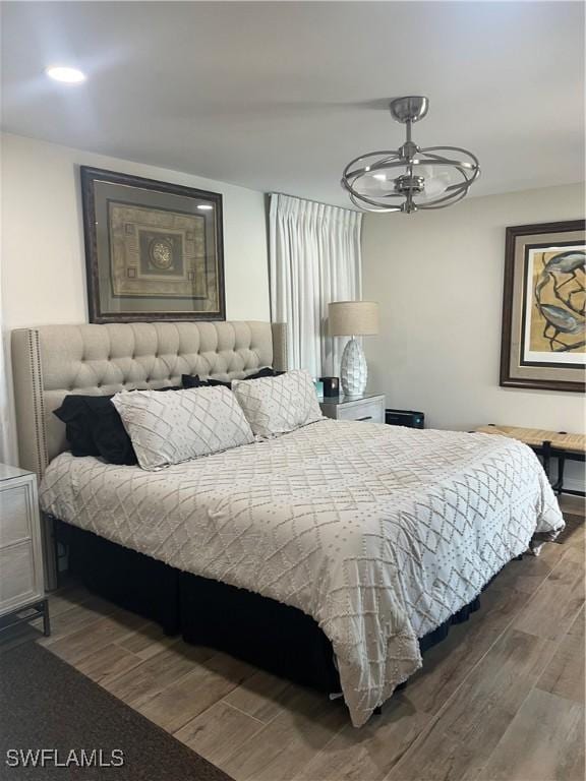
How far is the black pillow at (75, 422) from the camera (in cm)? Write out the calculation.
Opposite edges: (71, 394), (78, 457)
True size ≈ 32.6 cm
Size in the image = √((78 − 71)² + (457 − 394)²) = 63 px
Focal length ≈ 570 px
Distance = focal length × true size ÷ size in the image = 570 × 32.6 ÷ 63 = 295.0 cm
